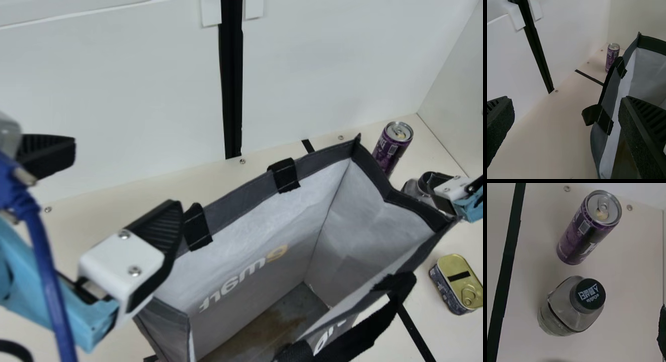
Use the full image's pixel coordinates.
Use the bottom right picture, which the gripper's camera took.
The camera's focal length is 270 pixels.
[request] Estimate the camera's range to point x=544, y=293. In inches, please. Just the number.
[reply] 18.3
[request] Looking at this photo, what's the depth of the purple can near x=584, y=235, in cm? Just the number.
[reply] 39.3
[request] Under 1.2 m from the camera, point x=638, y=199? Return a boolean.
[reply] True
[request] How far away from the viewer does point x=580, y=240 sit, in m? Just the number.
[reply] 0.409
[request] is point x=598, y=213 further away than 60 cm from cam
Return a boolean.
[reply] False
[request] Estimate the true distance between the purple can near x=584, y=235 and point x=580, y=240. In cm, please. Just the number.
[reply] 1.8
